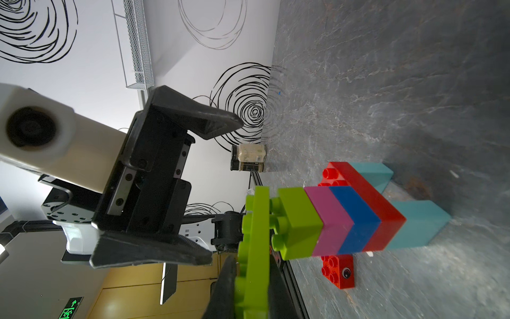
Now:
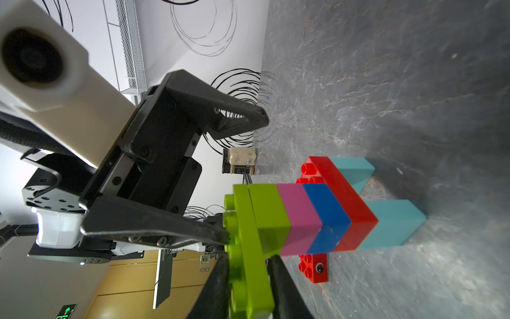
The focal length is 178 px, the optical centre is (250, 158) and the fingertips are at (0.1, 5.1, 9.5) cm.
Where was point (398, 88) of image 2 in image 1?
[453, 82]
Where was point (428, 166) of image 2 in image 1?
[495, 169]
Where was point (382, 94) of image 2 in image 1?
[431, 88]
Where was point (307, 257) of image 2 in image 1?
[332, 261]
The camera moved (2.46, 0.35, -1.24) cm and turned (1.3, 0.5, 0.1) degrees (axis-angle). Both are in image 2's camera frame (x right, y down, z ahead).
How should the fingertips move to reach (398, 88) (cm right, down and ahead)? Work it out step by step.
Match in image 1: (453, 82)
Lens distortion: small
Corrected for the turn = (453, 82) rotated by (-1.3, -0.5, -0.1) degrees = (447, 87)
Disparity in x = 447 − 398 = 49 px
Pixels from centre = 447 − 250 = 197 px
Depth = (focal length × move right − pixels from centre × move ahead) ÷ disparity = (178 × 2.46 − 197 × (-1.24)) ÷ 49 = (437.88 − (-244.28)) ÷ 49 = 682.16 ÷ 49 = 13.9 cm
Right of the camera ≈ 11.6 cm
Down from the camera ≈ -5.1 cm
From the fingertips = (right, down, depth) − fingertips = (11.6, -5.1, 13.9) − (0.1, 5.1, 9.5) = (11.5, -10.2, 4.4) cm
Between the fingers? no
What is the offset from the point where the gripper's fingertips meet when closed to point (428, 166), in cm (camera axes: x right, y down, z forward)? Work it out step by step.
Match in image 1: (495, 169)
Lens distortion: small
Corrected for the turn = (495, 169) rotated by (-1.3, -0.5, -0.1) degrees = (491, 172)
Disparity in x = 491 − 428 = 63 px
Pixels from centre = 491 − 250 = 241 px
Depth = (focal length × move right − pixels from centre × move ahead) ÷ disparity = (178 × 2.46 − 241 × (-1.24)) ÷ 63 = (437.88 − (-298.84)) ÷ 63 = 736.72 ÷ 63 = 11.7 cm
Right of the camera = (x − centre x) × depth ÷ focal length = (428 − 250) × 11.7 ÷ 178 = 11.7 cm
Down from the camera = (y − centre y) × depth ÷ focal length = (166 − 158) × 11.7 ÷ 178 = 0.5 cm
From the fingertips = (right, down, depth) − fingertips = (11.7, 0.5, 11.7) − (0.1, 5.1, 9.5) = (11.6, -4.6, 2.2) cm
Between the fingers? no
